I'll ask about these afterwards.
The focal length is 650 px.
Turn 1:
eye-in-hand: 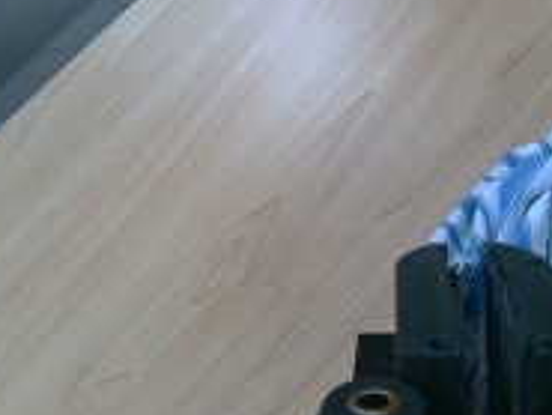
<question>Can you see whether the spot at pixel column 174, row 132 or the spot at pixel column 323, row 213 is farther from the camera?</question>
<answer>It would be the spot at pixel column 174, row 132.</answer>
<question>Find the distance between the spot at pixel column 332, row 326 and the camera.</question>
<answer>The spot at pixel column 332, row 326 sits about 25.8cm away.</answer>
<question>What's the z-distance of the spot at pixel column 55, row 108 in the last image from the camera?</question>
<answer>Its depth is about 39.9cm.</answer>
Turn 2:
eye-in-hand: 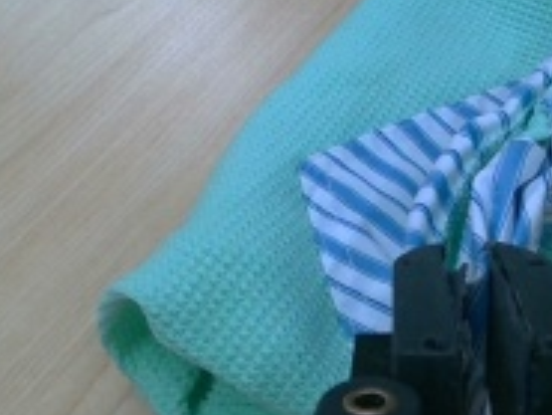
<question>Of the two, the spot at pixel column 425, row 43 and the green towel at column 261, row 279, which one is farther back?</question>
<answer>The spot at pixel column 425, row 43 lies farther out.</answer>
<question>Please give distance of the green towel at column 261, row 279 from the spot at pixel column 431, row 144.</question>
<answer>Approximately 5.9cm.</answer>
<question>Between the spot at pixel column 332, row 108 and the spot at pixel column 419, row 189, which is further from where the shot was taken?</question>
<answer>It's the spot at pixel column 332, row 108.</answer>
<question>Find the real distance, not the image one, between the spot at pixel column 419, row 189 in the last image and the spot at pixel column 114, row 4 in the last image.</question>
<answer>Roughly 16.0cm.</answer>
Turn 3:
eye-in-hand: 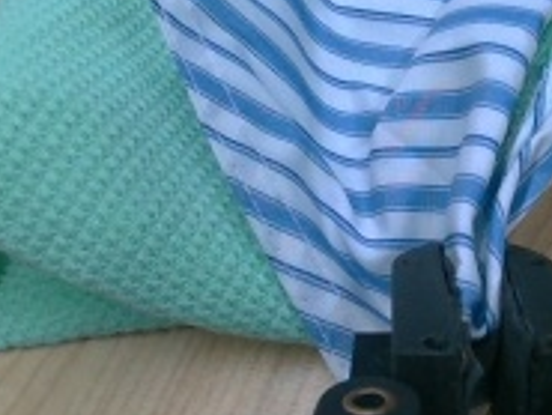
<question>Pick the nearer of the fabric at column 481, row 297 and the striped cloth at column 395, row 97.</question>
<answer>the fabric</answer>
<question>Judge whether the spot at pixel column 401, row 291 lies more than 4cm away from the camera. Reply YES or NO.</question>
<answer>YES</answer>
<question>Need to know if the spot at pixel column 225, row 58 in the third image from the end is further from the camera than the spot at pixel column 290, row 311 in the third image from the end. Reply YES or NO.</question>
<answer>YES</answer>
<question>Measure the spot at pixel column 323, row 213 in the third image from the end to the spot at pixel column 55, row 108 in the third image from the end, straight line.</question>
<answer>My estimate is 18.8cm.</answer>
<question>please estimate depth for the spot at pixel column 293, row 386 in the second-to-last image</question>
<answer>Maybe 14.3cm.</answer>
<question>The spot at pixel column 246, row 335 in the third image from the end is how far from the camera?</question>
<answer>I'd estimate 27.0cm.</answer>
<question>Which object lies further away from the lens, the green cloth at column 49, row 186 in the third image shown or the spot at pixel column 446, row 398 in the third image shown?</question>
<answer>The green cloth at column 49, row 186 in the third image shown, it's more distant.</answer>
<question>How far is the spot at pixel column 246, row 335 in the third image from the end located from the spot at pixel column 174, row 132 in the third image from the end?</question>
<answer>Just about 12.9cm.</answer>
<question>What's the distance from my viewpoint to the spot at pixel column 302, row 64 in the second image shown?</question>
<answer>Around 22.5cm.</answer>
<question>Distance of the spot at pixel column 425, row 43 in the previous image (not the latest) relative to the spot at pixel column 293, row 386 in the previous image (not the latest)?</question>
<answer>That's roughly 11.7cm.</answer>
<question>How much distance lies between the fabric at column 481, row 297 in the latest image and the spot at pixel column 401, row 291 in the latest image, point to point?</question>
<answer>About 1.4cm, straight-line.</answer>
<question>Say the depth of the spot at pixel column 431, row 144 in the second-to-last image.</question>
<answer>The spot at pixel column 431, row 144 in the second-to-last image sits about 17.2cm away.</answer>
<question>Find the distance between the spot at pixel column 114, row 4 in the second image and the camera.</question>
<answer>Somewhere near 26.8cm.</answer>
